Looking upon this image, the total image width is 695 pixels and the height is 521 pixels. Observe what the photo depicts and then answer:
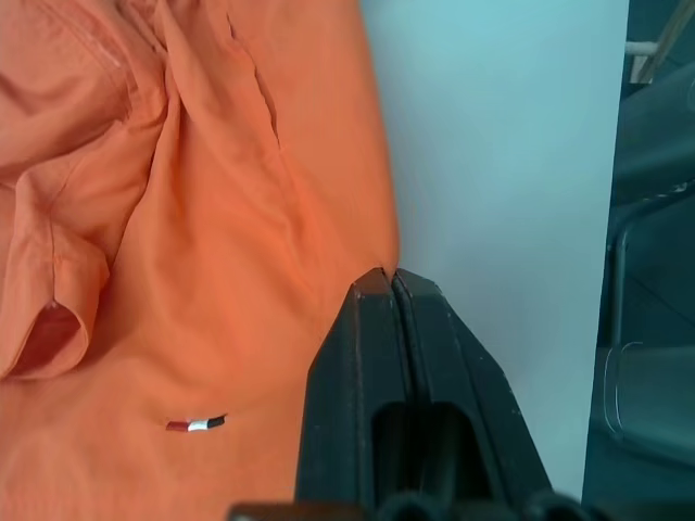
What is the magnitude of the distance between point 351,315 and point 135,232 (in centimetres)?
15.3

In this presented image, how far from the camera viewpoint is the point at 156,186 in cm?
18.6

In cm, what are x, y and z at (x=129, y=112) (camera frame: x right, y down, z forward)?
(-10.4, -6.9, 20.2)

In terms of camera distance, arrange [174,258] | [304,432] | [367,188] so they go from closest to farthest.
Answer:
[304,432] < [367,188] < [174,258]

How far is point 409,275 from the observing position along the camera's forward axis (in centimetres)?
9.1

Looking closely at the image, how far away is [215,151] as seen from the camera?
6.79 inches

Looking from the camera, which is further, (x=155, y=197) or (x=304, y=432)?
(x=155, y=197)

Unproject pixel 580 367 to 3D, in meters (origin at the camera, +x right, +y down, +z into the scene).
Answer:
(0.093, 0.044, 0.172)

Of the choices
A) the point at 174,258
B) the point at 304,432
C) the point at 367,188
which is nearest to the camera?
the point at 304,432

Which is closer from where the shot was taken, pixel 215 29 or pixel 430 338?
pixel 430 338

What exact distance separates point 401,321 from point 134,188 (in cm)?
17.1

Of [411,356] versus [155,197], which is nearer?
[411,356]

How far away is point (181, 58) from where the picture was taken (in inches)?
7.30

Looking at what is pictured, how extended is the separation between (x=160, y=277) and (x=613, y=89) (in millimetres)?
226

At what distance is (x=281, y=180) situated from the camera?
0.517ft

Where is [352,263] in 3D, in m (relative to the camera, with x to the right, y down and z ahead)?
(0.001, 0.001, 0.109)

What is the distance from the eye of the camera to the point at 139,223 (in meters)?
0.191

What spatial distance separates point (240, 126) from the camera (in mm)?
175

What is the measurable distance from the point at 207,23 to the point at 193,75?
0.039m

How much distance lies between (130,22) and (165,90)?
41 millimetres

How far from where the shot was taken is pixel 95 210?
0.632 ft

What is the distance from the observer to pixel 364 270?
105 millimetres
